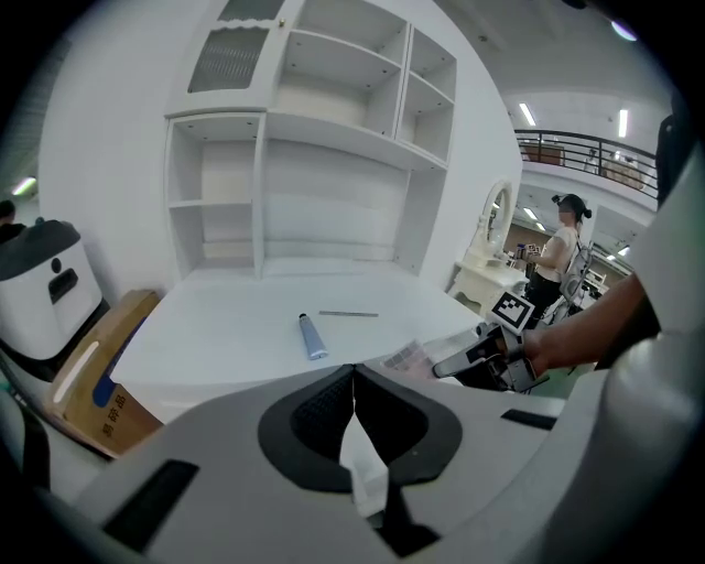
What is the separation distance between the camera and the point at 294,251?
2.399 ft

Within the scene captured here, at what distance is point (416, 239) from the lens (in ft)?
2.577

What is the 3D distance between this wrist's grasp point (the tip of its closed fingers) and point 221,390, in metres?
0.270

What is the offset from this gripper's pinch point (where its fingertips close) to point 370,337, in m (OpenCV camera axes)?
(0.036, 0.069, 0.255)

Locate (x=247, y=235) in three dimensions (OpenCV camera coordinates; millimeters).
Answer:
(-441, -206, 629)

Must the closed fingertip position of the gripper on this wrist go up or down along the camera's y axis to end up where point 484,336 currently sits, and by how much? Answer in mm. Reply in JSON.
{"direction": "down", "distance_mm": 31}

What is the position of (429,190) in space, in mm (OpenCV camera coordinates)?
(364, -438, 680)

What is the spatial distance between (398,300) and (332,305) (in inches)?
8.92

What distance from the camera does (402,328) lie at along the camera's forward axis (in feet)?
1.345

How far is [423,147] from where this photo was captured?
0.639m

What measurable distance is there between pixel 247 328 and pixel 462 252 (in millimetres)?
1556

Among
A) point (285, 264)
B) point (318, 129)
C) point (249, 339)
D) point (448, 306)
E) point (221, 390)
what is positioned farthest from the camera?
point (285, 264)

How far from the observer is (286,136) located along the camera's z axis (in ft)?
1.557

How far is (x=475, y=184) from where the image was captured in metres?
0.981

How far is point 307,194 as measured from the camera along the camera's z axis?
2.156 ft

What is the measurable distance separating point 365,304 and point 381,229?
53.0 cm

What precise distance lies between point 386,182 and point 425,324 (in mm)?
696

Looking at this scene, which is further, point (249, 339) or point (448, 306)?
point (448, 306)

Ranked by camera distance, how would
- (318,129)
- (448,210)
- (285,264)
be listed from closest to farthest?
(318,129), (285,264), (448,210)

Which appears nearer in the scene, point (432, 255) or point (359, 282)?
point (359, 282)

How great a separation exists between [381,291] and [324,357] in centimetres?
34.5

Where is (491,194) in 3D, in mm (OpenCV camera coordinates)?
(1234, -783, 1103)

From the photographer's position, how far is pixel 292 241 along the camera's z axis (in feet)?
2.328

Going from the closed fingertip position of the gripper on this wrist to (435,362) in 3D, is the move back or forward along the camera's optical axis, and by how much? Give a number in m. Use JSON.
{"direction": "forward", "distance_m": 0.144}

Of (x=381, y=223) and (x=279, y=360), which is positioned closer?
(x=279, y=360)

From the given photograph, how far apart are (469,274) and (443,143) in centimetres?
101.1

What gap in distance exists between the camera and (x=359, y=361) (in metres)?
0.297
